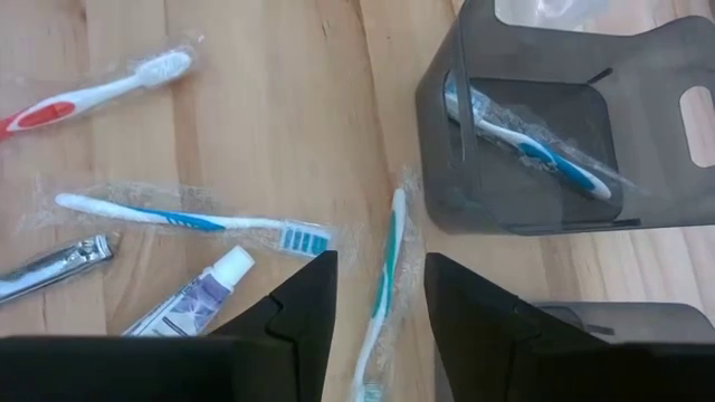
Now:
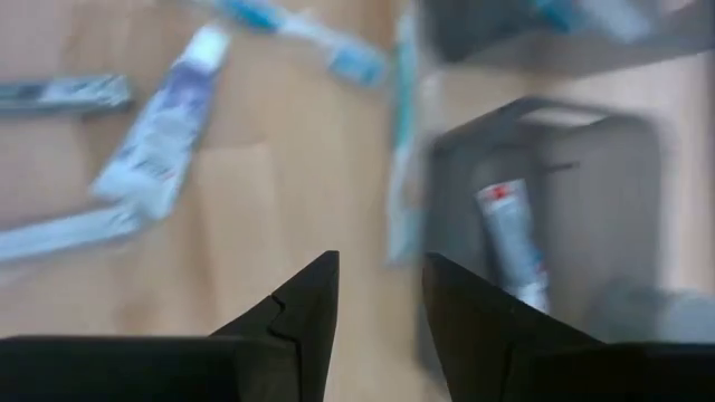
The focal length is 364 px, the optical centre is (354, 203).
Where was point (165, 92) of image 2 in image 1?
[181, 297]
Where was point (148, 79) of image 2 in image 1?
[169, 281]
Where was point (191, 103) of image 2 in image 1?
[202, 311]
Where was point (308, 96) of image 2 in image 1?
hidden
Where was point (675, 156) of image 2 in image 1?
out of view
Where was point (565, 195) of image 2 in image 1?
hidden
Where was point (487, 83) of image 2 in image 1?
[503, 245]
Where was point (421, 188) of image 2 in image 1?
[435, 365]
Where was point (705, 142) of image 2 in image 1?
out of view
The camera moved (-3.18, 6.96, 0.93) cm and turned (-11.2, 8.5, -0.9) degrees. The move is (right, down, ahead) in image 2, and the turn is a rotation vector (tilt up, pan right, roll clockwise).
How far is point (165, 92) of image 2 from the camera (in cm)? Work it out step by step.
In image 1: (181, 297)
Lens distortion: small
Corrected for the turn = (181, 297) rotated by (11.2, -8.5, 0.9) degrees = (115, 225)
Parallax in y = 225 - 92 = 133 px
Pixels from centre = 225 - 203 = 22 px
Depth = (focal length * move down - pixels from centre * move ahead) / parallax = (364 * 6.96 - 22 * 0.93) / 133 = (2533.44 - 20.46) / 133 = 2512.98 / 133 = 18.9 cm
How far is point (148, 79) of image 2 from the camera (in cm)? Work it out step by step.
In image 1: (169, 281)
Lens distortion: small
Corrected for the turn = (169, 281) rotated by (11.2, -8.5, 0.9) degrees = (99, 209)
Parallax in y = 209 - 79 = 130 px
Pixels from centre = 209 - 203 = 6 px
Depth = (focal length * move down - pixels from centre * move ahead) / parallax = (364 * 6.96 - 6 * 0.93) / 130 = (2533.44 - 5.58) / 130 = 2527.86 / 130 = 19.4 cm
